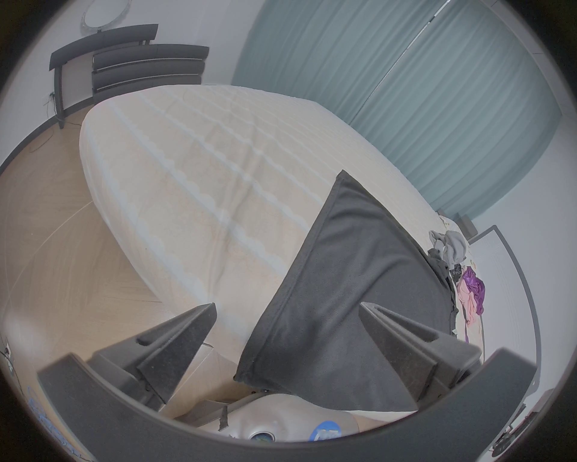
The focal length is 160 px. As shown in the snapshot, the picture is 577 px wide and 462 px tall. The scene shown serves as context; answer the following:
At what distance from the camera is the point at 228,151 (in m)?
0.239

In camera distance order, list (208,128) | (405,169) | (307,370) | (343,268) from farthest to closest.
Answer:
1. (405,169)
2. (208,128)
3. (343,268)
4. (307,370)

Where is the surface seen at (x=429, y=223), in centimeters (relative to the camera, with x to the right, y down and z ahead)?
(77.7, -4.3, 67.5)

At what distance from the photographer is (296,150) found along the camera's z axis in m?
0.345

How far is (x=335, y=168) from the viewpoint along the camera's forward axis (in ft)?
1.280

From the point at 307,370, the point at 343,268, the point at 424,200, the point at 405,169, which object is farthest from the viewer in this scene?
the point at 405,169

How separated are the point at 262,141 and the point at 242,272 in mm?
272

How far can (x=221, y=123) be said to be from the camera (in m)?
0.277

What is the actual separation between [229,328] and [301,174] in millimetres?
278

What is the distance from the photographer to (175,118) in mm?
225

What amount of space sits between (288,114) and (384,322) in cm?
64.7

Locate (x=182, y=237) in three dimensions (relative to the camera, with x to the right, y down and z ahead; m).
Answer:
(-0.110, 0.006, 0.144)

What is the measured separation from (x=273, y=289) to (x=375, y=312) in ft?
0.351

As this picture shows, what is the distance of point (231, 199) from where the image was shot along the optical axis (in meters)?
0.192

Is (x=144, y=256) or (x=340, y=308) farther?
(x=340, y=308)

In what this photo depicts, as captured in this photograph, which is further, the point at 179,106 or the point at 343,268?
the point at 179,106

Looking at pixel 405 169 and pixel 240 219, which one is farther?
pixel 405 169

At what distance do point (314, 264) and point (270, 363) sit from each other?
12.3 centimetres

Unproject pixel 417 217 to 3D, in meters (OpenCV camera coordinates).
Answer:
(0.573, -0.059, 0.569)

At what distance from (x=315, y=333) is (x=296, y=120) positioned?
607 mm

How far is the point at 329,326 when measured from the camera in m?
0.157

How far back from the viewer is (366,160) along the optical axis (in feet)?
1.985

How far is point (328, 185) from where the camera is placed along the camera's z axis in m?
0.322
